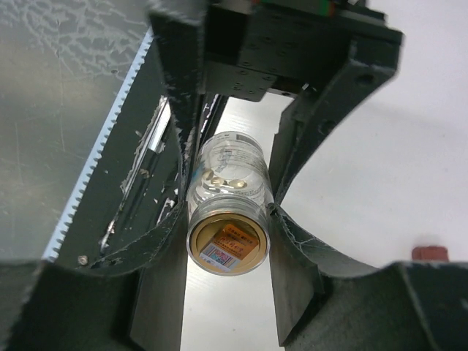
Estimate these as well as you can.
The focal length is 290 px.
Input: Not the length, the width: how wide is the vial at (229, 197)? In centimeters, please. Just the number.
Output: 4.1
